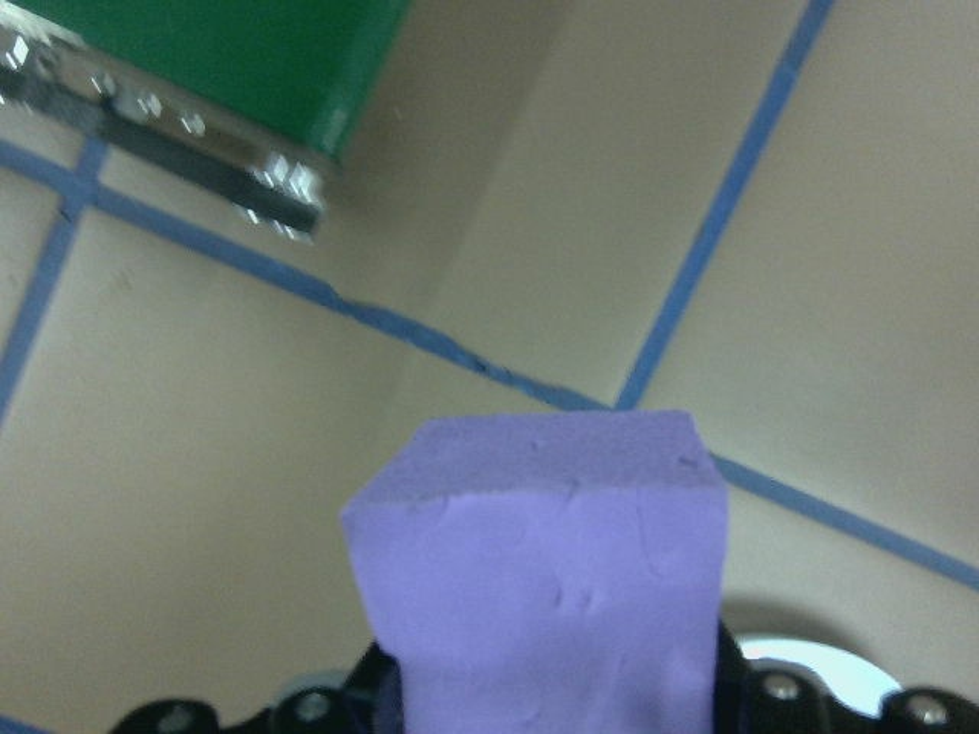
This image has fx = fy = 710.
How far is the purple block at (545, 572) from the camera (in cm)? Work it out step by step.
Actual size: about 6.0 cm
Endpoints: (354, 572), (722, 572)
Size in the image = 722 - 354 = 368 px
Distance = focal length * actual size / size in the image = 710 * 6.0 / 368 = 11.6 cm
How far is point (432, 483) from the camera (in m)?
0.12
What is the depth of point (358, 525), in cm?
11.6
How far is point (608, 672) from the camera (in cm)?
11.9
